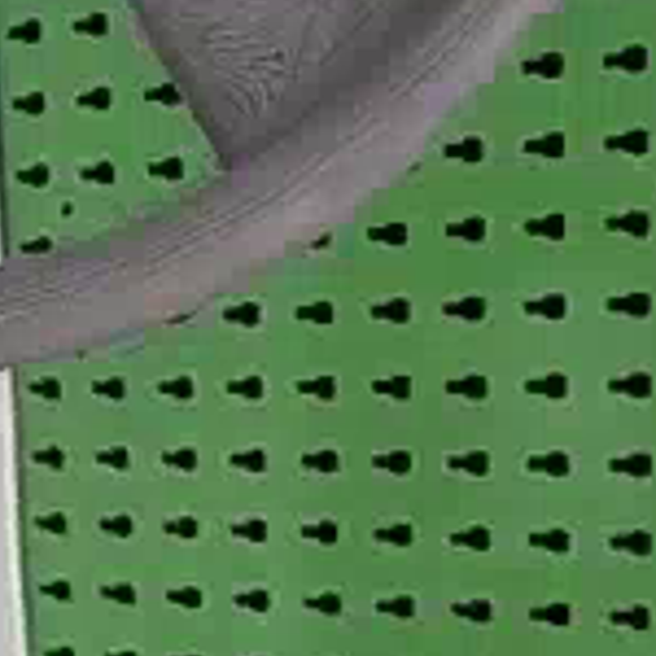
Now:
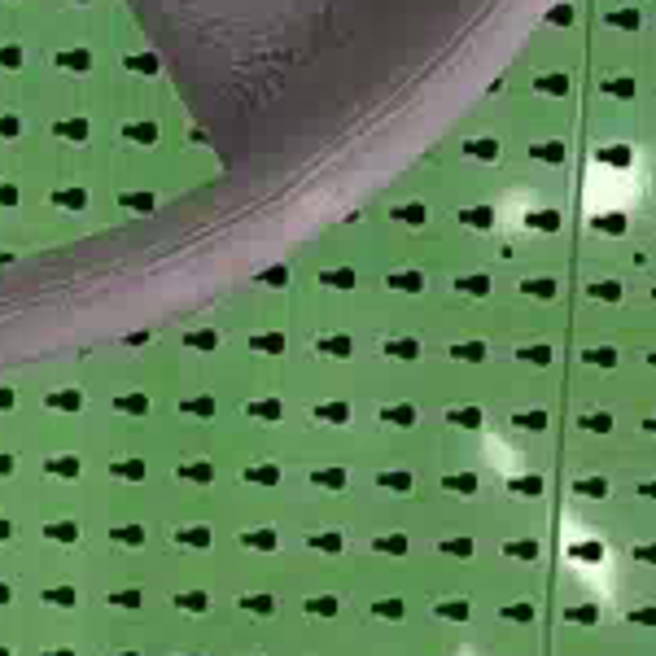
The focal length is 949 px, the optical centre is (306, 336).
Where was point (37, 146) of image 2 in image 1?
[131, 119]
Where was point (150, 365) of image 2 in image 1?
[263, 343]
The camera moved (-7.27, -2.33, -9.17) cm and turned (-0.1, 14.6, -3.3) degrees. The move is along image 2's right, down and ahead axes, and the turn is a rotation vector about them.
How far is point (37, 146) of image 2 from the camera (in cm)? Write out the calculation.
In image 1: (131, 119)
Lens distortion: small
Without the rotation = (131, 119) rotated by (0.1, -14.6, 3.3) degrees = (-123, 81)
Disparity in x = -123 - 37 = -160 px
Pixels from centre = -123 - 306 = -429 px
Depth = (focal length × move right - pixels from centre × move ahead) / disparity = (949 × (-7.27) - (-429) × (-9.17)) / (-160) = (-6899.23 - 3933.93) / (-160) = -10833.16 / (-160) = 67.7 cm
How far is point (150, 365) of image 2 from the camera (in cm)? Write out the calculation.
In image 1: (263, 343)
Lens distortion: small
Without the rotation = (263, 343) rotated by (0.1, -14.6, 3.3) degrees = (12, 332)
Disparity in x = 12 - 150 = -138 px
Pixels from centre = 12 - 306 = -294 px
Depth = (focal length × move right - pixels from centre × move ahead) / disparity = (949 × (-7.27) - (-294) × (-9.17)) / (-138) = (-6899.23 - 2695.98) / (-138) = -9595.21 / (-138) = 69.5 cm
